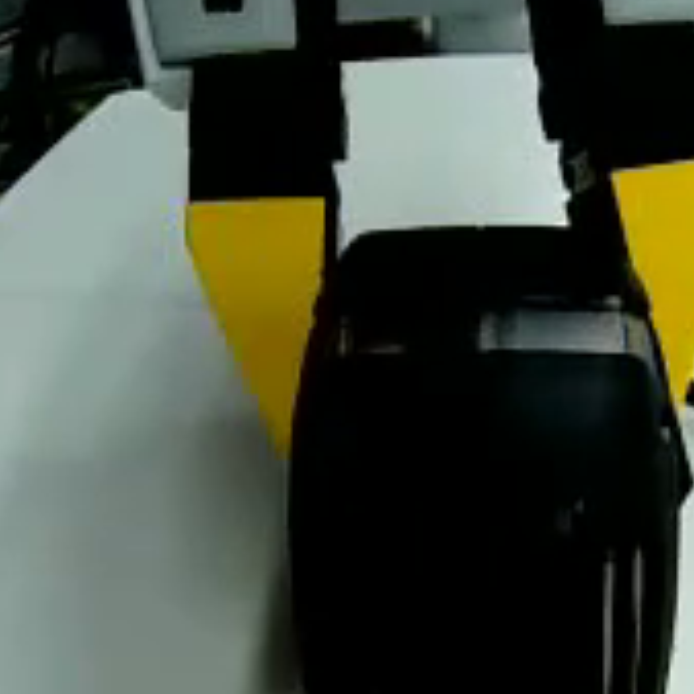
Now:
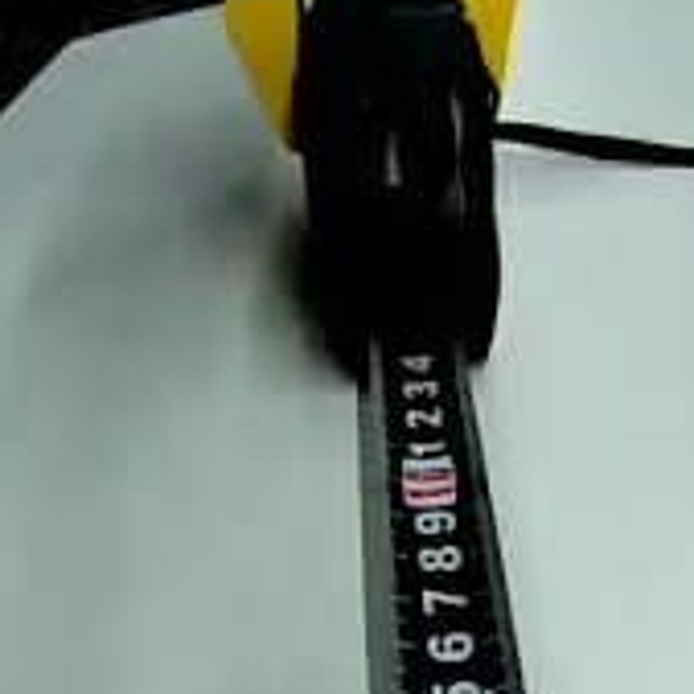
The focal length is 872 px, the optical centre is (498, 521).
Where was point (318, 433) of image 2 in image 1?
out of view
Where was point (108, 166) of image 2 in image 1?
[94, 337]
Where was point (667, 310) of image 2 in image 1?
out of view
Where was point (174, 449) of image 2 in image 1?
out of view
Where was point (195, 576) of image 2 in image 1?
out of view
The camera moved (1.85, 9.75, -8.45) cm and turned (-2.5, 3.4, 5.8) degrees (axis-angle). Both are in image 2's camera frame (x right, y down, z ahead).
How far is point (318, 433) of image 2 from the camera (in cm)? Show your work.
In image 1: out of view, so can't triangulate
Depth by eye ≈ 20.8 cm
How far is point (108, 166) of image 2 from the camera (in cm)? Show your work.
In image 1: (94, 337)
Lens distortion: too large to triangulate
Depth by eye ≈ 32.5 cm
